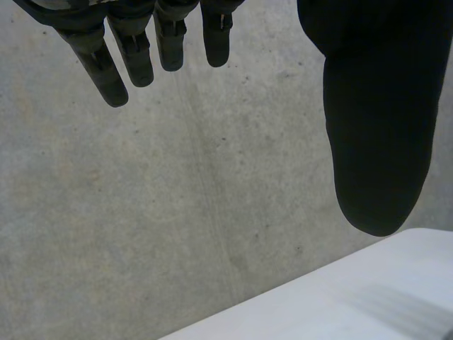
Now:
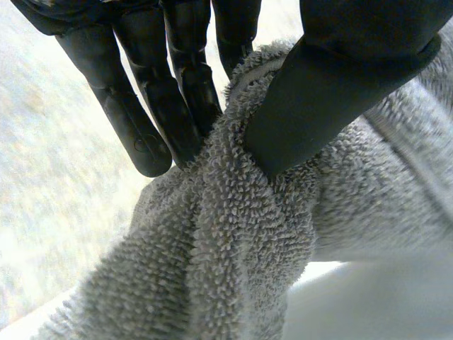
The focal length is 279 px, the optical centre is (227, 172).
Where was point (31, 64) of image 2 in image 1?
[99, 144]
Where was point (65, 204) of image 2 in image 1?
[99, 278]
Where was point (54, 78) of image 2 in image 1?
[116, 157]
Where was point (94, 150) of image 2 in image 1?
[137, 228]
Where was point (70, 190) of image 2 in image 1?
[106, 265]
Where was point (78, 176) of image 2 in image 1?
[116, 252]
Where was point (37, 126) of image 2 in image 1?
[90, 200]
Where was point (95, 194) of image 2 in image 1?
[129, 272]
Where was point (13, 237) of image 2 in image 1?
[44, 306]
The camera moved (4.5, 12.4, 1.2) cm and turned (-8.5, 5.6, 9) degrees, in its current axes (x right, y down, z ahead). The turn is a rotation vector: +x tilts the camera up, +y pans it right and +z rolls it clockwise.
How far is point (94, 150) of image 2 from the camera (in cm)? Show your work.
Same point in image 1: (137, 228)
Lens distortion: small
Corrected for the turn = (137, 228) rotated by (8.5, -5.6, -9) degrees = (115, 203)
Disparity in y = 203 - 150 = 53 px
Pixels from centre = 203 - 172 = 31 px
Depth = (focal length · move down - pixels from centre · move ahead) / disparity = (279 · 12.4 - 31 · 1.2) / 53 = (3459.6 - 37.2) / 53 = 3422.4 / 53 = 64.6 cm
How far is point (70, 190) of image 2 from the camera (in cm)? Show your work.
Same point in image 1: (106, 265)
Lens distortion: small
Corrected for the turn = (106, 265) rotated by (8.5, -5.6, -9) degrees = (91, 244)
Disparity in y = 244 - 190 = 54 px
Pixels from centre = 244 - 172 = 72 px
Depth = (focal length · move down - pixels from centre · move ahead) / disparity = (279 · 12.4 - 72 · 1.2) / 54 = (3459.6 - 86.4) / 54 = 3373.2 / 54 = 62.5 cm
